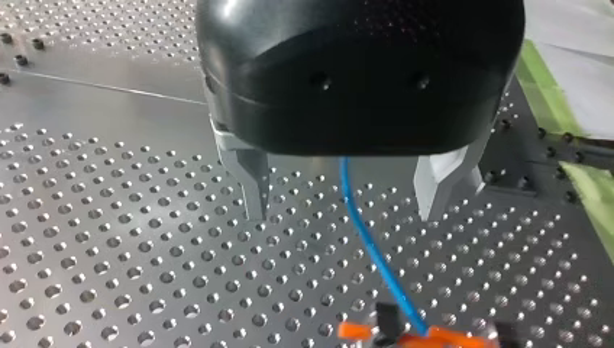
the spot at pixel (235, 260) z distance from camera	29 cm
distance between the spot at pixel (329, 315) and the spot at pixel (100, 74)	30 cm
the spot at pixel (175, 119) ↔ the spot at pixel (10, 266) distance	17 cm
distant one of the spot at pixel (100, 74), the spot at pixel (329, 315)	the spot at pixel (100, 74)
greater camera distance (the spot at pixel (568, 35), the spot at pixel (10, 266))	the spot at pixel (568, 35)
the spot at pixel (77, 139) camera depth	34 cm
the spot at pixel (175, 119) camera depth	38 cm
